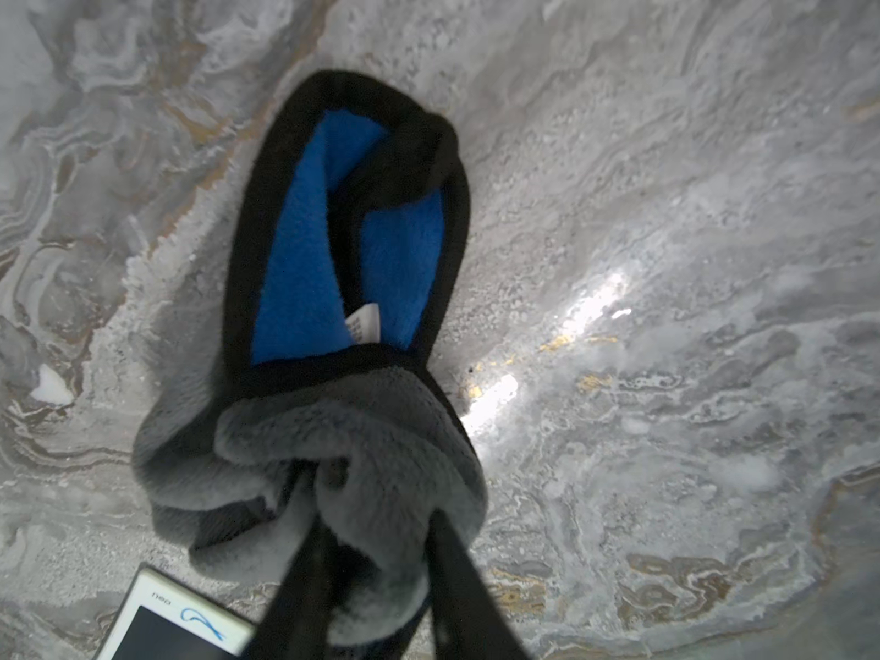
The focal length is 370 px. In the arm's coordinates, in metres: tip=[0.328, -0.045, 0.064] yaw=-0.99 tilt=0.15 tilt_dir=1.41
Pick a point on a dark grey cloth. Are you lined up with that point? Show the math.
Dark grey cloth: at (287, 459)
Going straight down, the gripper lands at: (391, 537)
Error right in the image ≈ -0.028 m
Error up in the image ≈ 0.018 m
Image right, in the arm's axes = (cos(yaw), sin(yaw)) = (cos(-0.99), sin(-0.99)) = (0.549, -0.836)
Image up, in the arm's axes = (-sin(yaw), cos(yaw)) = (0.836, 0.549)
Move = error right · image right + error up · image up = -0.028 · (0.549, -0.836) + 0.018 · (0.836, 0.549) = (0.000, 0.033) m
New position = tip + move = (0.328, -0.045) + (0.000, 0.033) = (0.328, -0.012) m
Distance to move = √(0.000² + 0.033²) = 0.033 m
Lined up (within 0.02 m)? 0.033 ≥ 0.02, so no
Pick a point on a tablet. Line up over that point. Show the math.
Tablet: at (166, 624)
Going straight down, the gripper lands at: (391, 537)
Error right in the image ≈ -0.144 m
Error up in the image ≈ -0.159 m
Image right, in the arm's axes = (cos(yaw), sin(yaw)) = (cos(-0.99), sin(-0.99)) = (0.549, -0.836)
Image up, in the arm's axes = (-sin(yaw), cos(yaw)) = (0.836, 0.549)
Move = error right · image right + error up · image up = -0.144 · (0.549, -0.836) + (-0.159) · (0.836, 0.549) = (-0.212, 0.033) m
New position = tip + move = (0.328, -0.045) + (-0.212, 0.033) = (0.116, -0.012) m
Distance to move = √((-0.212)² + 0.033²) = 0.215 m
Lined up to begin with (within 0.02 m)? 0.215 ≥ 0.02, so no
